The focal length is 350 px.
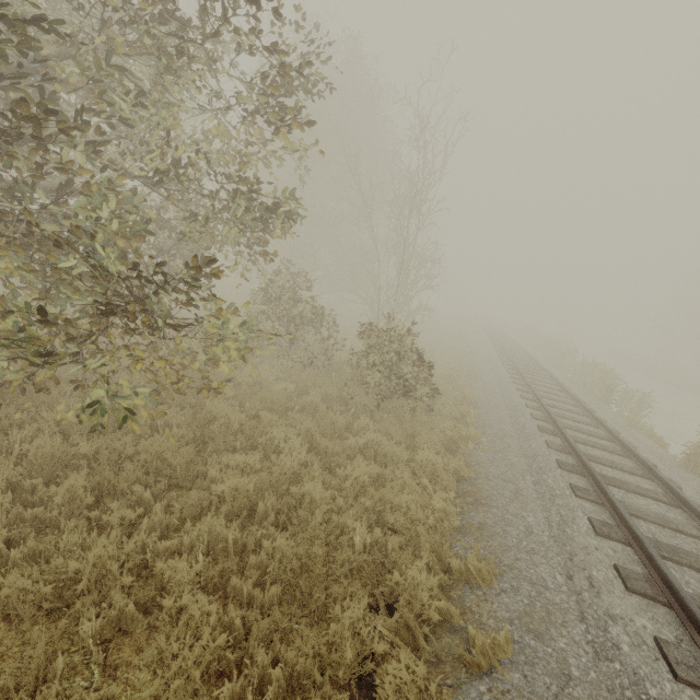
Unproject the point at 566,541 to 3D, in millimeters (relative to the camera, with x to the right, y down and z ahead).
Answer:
(2953, 2624, 4785)

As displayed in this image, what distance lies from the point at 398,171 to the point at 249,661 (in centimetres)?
2585

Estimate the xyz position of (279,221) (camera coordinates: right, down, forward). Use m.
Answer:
(-1.16, -2.12, 5.77)

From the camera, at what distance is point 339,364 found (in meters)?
11.0

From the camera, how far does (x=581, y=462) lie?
23.2 feet

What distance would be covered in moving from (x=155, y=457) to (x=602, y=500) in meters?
7.03

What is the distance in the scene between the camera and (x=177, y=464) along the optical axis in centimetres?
490

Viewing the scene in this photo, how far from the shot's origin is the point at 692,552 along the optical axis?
4.94 meters

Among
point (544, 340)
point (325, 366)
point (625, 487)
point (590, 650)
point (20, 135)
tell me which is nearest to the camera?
point (590, 650)

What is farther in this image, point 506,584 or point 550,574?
point 550,574

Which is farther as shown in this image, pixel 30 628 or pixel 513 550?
pixel 513 550

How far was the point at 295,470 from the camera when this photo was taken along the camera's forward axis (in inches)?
222

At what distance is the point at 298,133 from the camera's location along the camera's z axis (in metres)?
20.0

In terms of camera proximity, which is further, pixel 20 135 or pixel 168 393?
pixel 168 393

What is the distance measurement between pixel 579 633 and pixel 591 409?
931cm

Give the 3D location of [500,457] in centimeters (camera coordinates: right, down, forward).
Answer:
(305, 218, 709)

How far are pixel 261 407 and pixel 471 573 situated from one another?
15.9ft

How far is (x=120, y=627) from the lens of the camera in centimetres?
317

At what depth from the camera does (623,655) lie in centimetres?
326

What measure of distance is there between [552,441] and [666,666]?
544 cm

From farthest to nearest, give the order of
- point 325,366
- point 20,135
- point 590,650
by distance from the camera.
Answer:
point 325,366
point 20,135
point 590,650

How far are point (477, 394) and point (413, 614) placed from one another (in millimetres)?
8789

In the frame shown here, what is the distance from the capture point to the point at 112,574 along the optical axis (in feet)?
10.5
